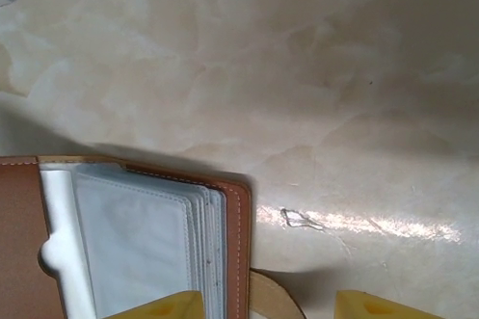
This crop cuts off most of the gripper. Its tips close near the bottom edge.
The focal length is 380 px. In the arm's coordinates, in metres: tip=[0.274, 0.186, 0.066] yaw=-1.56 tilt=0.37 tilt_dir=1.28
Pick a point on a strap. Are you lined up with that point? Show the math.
Strap: pixel (270, 300)
Spot straight below the gripper: (321, 209)
Offset right in the picture ≈ -0.019 m
Offset up in the picture ≈ -0.046 m
Picture right, in the arm's axes = (cos(yaw), sin(yaw)) = (cos(-1.56), sin(-1.56)) = (0.011, -1.000)
Picture up, in the arm's axes = (-sin(yaw), cos(yaw)) = (1.000, 0.011)
Move = offset right × picture right + offset up × picture up = -0.019 × (0.011, -1.000) + (-0.046) × (1.000, 0.011) = (-0.046, 0.018) m
New position = tip + move = (0.274, 0.186) + (-0.046, 0.018) = (0.228, 0.204) m
Distance to move = √((-0.046)² + 0.018²) = 0.049 m
Lined up (within 0.02 m)? 0.049 ≥ 0.02, so no
